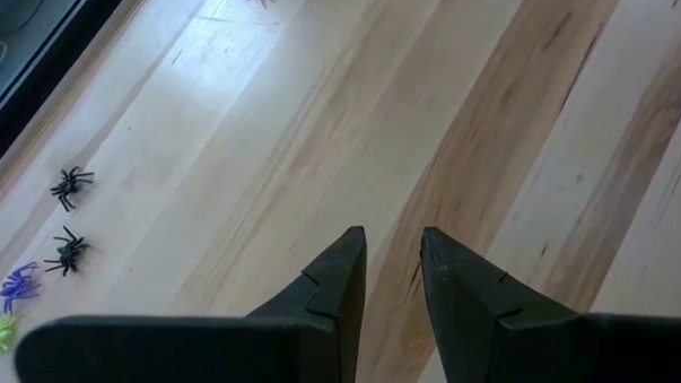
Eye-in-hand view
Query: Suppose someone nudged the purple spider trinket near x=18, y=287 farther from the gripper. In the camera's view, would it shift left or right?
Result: Left.
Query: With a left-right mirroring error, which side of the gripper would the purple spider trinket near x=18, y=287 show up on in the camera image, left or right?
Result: Right.
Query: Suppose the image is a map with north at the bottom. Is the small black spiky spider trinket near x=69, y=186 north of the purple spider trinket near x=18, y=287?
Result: No.
